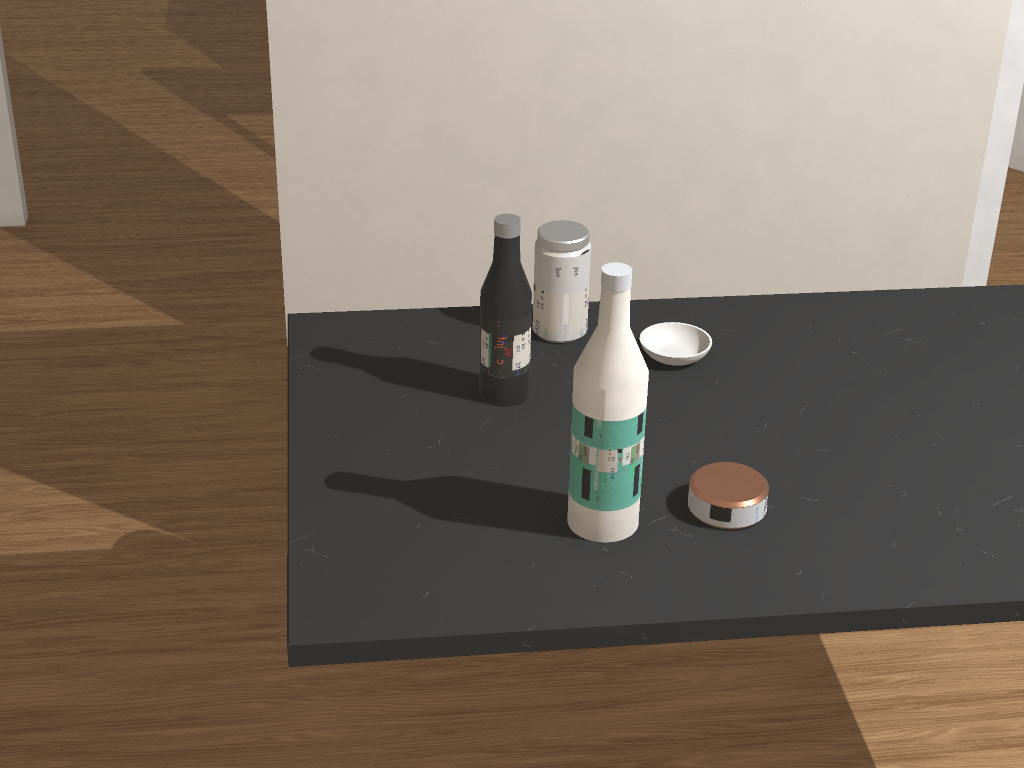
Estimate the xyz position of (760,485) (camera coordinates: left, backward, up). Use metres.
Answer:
(-0.266, -1.755, -0.109)

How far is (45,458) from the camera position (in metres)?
2.948

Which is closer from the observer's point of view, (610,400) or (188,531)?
(610,400)

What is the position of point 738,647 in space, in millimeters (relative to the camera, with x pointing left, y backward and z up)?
(-349, -2531, -406)

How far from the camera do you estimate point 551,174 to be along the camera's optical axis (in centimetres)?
233.0

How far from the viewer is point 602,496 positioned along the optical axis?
66.60 inches

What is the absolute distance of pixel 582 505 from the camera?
1708mm

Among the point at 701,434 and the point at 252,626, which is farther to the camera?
the point at 252,626

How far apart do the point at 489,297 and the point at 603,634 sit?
17.95 inches

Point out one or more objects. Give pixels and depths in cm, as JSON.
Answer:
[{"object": "bowl", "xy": [675, 343], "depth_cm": 208.0}, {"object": "bottle", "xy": [608, 420], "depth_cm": 164.4}]

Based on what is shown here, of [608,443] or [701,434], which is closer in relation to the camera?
[608,443]

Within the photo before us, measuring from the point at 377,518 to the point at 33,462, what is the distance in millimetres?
1383

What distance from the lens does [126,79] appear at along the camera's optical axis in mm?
4592

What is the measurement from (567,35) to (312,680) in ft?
3.324

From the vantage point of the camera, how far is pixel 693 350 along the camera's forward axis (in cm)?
206.5

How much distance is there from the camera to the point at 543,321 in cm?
207.1

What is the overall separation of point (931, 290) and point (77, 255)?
209.6cm

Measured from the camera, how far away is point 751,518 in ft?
5.707
